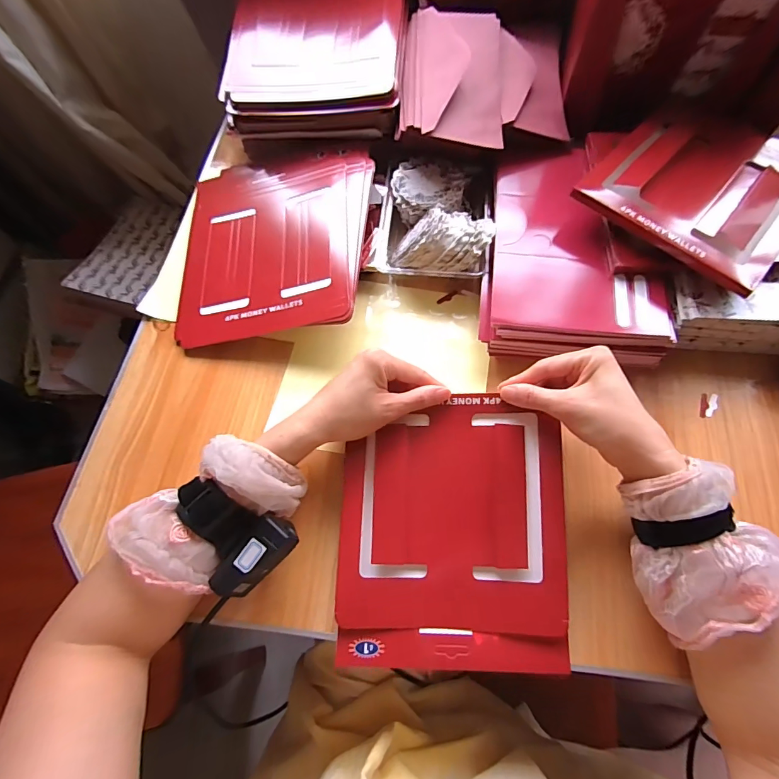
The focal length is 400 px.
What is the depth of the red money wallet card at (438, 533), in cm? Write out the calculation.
Edge pixels: (452, 395), (452, 671)
True span ≈ 24.2 cm
Span in pixels = 671 - 395 = 276 px
Depth = focal length · true span / span in pixels = 400 · 24.2 / 276 = 35.1 cm
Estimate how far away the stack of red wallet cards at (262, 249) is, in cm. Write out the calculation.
Edge pixels: (275, 161), (275, 332)
True span ≈ 20.0 cm
Span in pixels = 332 - 161 = 171 px
Depth = focal length · true span / span in pixels = 400 · 20.0 / 171 = 46.8 cm
